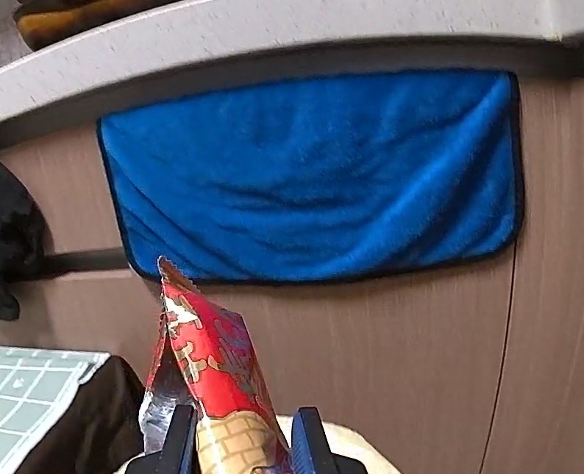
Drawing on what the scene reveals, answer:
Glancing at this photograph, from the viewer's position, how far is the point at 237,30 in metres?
0.325

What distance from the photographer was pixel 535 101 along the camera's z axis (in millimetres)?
318

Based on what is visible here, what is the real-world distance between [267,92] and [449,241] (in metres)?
0.189

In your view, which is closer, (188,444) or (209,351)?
(188,444)

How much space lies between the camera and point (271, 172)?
368 millimetres

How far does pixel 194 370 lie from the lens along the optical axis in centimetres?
11.2

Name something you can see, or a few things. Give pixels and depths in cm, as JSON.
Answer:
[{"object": "red snack wrapper", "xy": [225, 401], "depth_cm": 10.4}]

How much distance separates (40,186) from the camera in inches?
16.65

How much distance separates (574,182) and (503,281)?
0.108m

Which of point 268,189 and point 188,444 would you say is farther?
point 268,189

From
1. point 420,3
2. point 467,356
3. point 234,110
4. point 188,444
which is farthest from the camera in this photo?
point 467,356

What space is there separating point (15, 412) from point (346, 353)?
13.23 inches

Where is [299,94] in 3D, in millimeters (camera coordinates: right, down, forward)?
(8, -114, 348)

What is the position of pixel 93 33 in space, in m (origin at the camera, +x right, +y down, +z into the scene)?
(-0.166, -0.185, 0.342)

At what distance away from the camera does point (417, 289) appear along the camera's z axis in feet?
1.258

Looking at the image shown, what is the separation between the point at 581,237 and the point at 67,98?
458mm

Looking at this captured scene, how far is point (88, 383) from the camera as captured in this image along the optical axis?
40.9cm

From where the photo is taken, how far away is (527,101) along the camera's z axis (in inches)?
12.58
